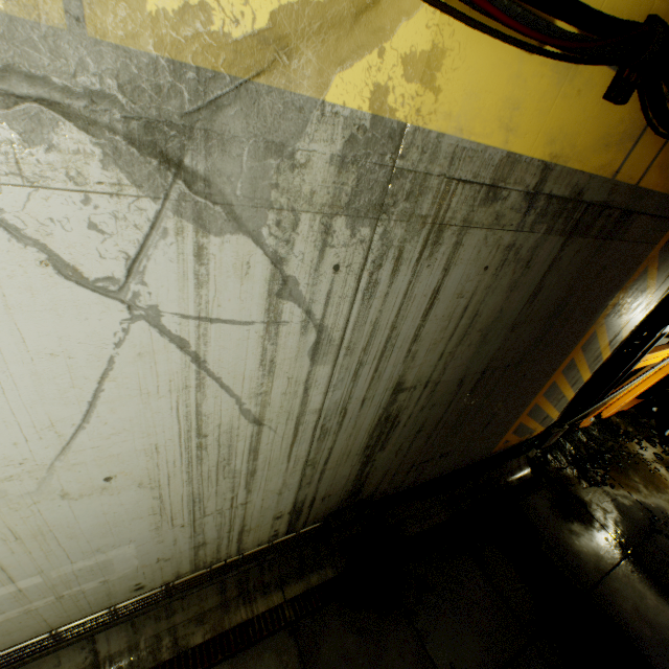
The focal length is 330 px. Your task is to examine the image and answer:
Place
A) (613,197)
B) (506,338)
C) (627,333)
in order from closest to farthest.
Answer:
(613,197), (506,338), (627,333)

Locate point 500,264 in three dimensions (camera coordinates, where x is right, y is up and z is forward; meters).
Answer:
(1.35, 0.57, 2.72)

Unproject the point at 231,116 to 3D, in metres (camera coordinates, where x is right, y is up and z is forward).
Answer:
(-0.41, 0.87, 1.33)

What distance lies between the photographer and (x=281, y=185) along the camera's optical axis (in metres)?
1.58

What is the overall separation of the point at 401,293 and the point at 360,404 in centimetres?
117

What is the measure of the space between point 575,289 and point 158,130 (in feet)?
13.1

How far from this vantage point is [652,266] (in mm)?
4133

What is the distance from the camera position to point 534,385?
15.9 feet

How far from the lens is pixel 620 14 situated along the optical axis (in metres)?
1.83

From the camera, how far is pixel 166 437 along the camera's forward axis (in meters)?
2.24

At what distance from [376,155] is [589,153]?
179cm

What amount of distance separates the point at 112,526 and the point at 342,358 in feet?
7.12

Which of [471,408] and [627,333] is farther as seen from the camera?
[627,333]

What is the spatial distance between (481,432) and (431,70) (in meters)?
4.77

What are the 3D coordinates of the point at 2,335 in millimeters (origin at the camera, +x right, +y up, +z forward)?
(-1431, -2, 1442)

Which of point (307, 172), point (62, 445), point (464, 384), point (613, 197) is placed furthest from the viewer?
point (464, 384)

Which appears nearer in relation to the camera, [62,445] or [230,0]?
[230,0]

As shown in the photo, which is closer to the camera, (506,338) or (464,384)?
(506,338)

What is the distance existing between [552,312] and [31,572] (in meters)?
5.17

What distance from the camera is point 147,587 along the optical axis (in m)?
3.38

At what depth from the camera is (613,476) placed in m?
7.55

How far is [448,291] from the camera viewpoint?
263 cm

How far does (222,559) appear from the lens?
375 centimetres
